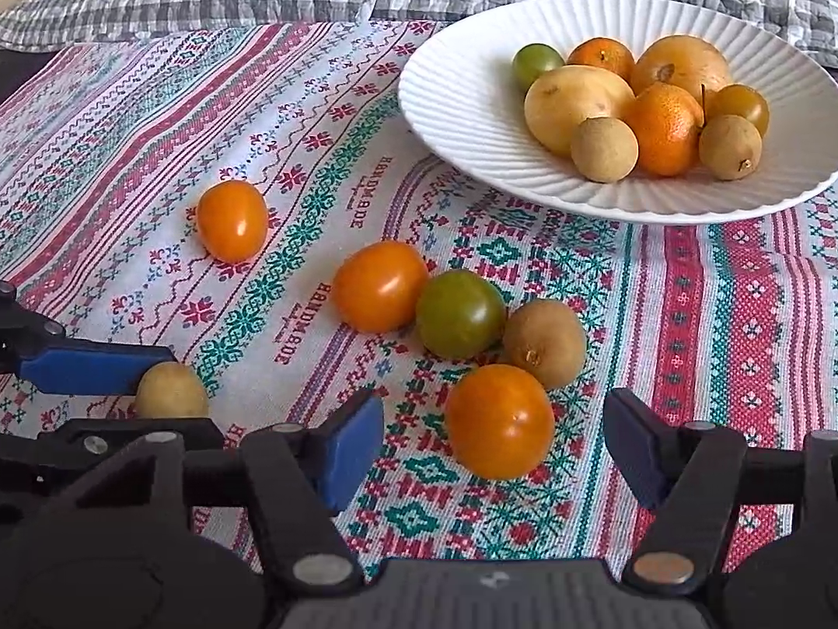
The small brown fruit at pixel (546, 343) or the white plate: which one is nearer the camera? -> the small brown fruit
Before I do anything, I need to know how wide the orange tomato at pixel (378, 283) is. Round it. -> approx. 3 cm
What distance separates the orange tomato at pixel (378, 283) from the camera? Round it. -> approx. 19 cm
